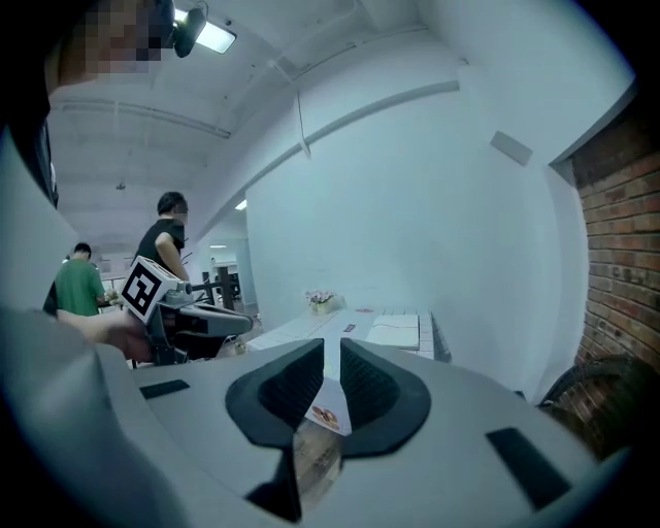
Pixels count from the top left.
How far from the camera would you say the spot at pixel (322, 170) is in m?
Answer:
The camera is 1.108 m from the spot at pixel (322, 170).
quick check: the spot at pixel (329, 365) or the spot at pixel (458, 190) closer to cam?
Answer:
the spot at pixel (329, 365)
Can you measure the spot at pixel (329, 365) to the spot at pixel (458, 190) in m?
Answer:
About 1.041 m apart.
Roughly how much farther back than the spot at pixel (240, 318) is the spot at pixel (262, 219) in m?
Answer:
It's 1.353 m farther away.
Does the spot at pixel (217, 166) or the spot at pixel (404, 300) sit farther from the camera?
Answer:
The spot at pixel (217, 166), I'd say.
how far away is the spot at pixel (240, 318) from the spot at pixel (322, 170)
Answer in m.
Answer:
approx 1.214 m
